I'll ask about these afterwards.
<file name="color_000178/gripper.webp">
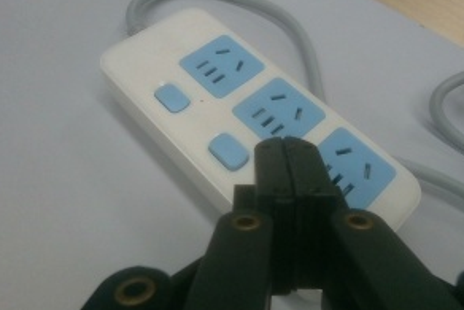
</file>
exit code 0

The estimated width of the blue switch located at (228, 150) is 1.3 centimetres.
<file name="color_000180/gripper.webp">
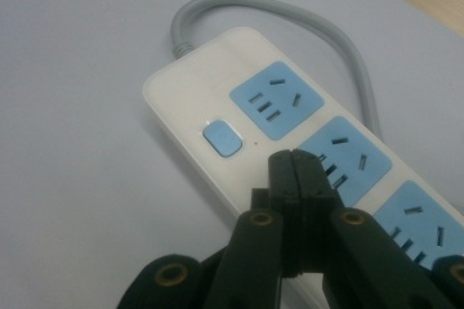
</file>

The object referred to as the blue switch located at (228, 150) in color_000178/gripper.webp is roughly 1.9 centimetres long.
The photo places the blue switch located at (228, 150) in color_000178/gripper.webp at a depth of 15.6 centimetres.
